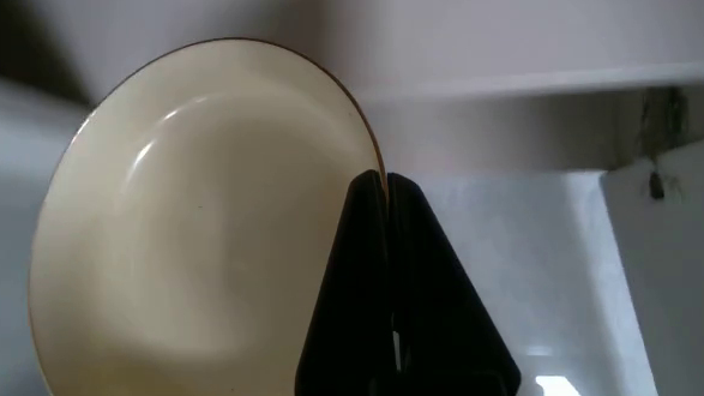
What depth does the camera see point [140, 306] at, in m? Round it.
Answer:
I'd estimate 0.16 meters.
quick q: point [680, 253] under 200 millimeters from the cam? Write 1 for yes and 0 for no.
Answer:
0
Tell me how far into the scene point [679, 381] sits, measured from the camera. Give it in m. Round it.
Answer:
I'd estimate 0.36 meters.
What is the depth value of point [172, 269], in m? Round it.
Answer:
0.16 meters, roughly.
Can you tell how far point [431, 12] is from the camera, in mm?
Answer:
Depth: 227 millimeters.
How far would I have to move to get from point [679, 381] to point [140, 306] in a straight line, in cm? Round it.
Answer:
Somewhere around 46 centimeters.
